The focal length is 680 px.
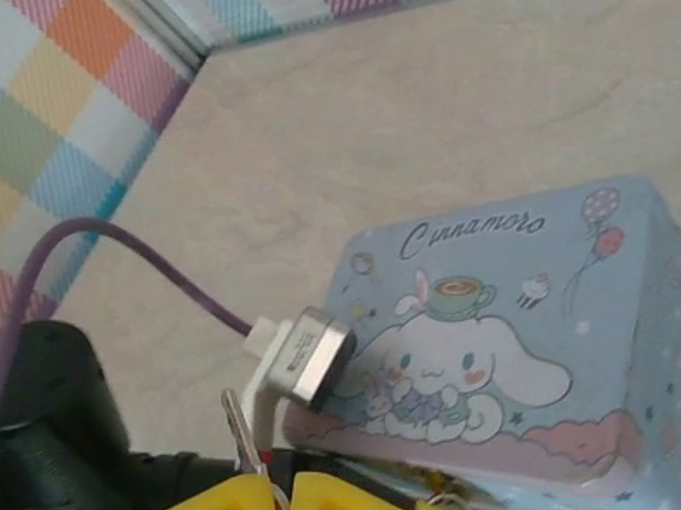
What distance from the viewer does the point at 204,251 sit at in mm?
619

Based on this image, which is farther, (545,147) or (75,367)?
(545,147)

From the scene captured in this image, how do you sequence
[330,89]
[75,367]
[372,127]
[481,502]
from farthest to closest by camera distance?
[330,89] → [372,127] → [481,502] → [75,367]

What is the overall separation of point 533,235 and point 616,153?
0.506ft

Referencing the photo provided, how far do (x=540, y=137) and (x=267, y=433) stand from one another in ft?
0.906

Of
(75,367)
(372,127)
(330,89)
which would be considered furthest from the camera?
(330,89)

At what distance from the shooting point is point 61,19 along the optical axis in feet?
2.574

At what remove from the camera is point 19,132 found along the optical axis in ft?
2.480

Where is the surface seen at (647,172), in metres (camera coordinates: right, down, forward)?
(0.172, -0.047, 0.401)

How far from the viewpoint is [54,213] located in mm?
795

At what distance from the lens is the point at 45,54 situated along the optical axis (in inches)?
30.43

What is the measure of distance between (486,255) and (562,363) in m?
0.068

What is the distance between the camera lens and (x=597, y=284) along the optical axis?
10.56 inches

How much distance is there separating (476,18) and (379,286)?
31.5cm

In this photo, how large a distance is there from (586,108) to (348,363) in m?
0.242

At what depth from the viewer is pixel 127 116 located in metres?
0.859

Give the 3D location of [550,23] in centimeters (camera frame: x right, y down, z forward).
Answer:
(15.3, -17.0, 51.5)

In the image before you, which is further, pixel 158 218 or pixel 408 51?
pixel 158 218

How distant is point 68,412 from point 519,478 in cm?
16.6

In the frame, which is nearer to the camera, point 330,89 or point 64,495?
point 64,495

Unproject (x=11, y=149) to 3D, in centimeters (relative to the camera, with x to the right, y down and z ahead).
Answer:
(-38.1, -12.2, 75.0)

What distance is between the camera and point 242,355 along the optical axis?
51.3cm

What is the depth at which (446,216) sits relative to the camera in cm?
34.5
